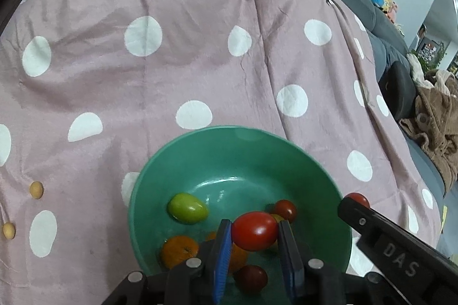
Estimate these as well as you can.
[request] I'm wondering whether the green fruit is less wide than 1.8 cm.
[reply] No
[request] In terms of depth, which comes first from the camera: the pink polka-dot cloth or the oval red tomato?
[reply] oval red tomato
